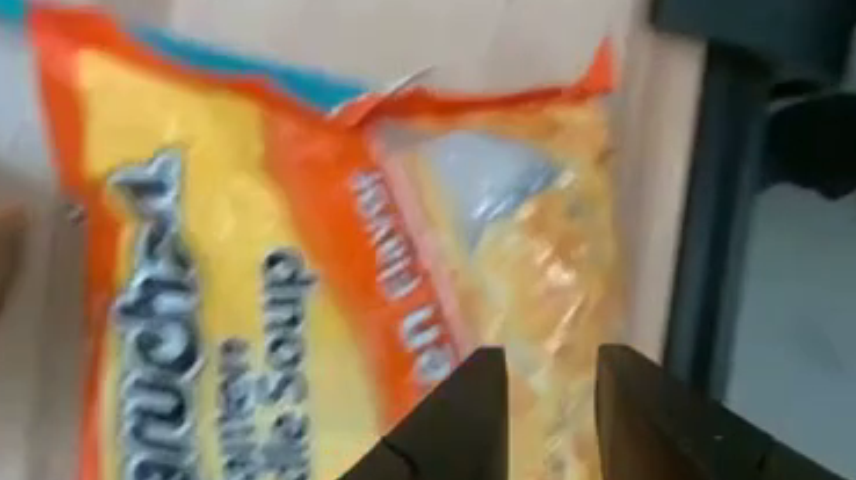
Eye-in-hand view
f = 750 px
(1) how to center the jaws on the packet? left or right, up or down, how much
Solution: Left 0.040 m and up 0.008 m
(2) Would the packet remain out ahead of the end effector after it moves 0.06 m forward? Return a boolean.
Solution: False
